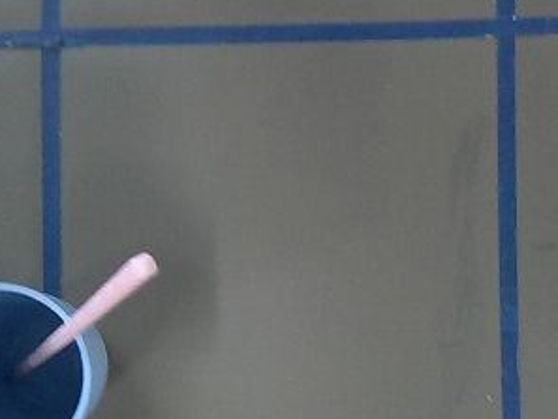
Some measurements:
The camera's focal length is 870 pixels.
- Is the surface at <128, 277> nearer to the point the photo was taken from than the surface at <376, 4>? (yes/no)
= Yes
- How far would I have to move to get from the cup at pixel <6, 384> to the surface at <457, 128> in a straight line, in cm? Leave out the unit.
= 27.6
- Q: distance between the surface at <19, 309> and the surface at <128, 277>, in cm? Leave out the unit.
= 11.0
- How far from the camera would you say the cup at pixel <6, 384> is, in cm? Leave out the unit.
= 45.8
